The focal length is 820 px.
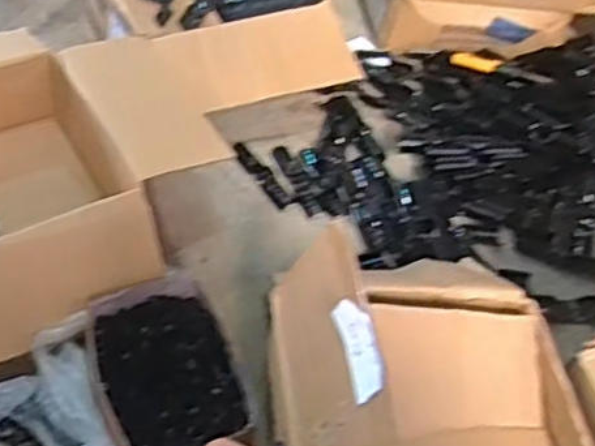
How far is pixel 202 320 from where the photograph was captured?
930mm

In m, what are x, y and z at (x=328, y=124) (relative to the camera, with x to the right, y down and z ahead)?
(0.042, -0.148, 1.242)

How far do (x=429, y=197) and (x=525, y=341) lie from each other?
0.975 feet

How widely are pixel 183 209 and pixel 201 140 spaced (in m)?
0.124

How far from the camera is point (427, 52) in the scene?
1.373m

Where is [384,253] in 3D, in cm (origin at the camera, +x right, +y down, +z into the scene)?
(10.8, 3.7, 112.1)

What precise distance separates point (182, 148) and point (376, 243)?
291mm

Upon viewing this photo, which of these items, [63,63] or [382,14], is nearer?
[63,63]

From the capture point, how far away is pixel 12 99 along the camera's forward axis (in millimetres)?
1062

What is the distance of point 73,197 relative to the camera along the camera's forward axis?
1.108 metres

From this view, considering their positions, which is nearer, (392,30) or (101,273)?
(101,273)

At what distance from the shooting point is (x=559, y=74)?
1.340m

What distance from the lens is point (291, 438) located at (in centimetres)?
79.2

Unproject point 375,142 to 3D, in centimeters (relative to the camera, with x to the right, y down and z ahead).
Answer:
(10.8, -11.9, 122.6)

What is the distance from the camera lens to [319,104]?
1.264 metres

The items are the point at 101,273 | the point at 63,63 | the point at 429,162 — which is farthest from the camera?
the point at 429,162

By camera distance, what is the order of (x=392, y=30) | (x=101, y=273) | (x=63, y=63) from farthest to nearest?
(x=392, y=30) > (x=63, y=63) > (x=101, y=273)

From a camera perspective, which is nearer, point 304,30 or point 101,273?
point 101,273

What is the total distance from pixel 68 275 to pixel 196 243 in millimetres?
206

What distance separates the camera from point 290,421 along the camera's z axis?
2.626ft

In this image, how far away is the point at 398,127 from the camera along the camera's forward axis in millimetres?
1242

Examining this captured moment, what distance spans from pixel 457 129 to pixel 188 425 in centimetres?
60.4

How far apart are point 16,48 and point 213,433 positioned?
0.579m
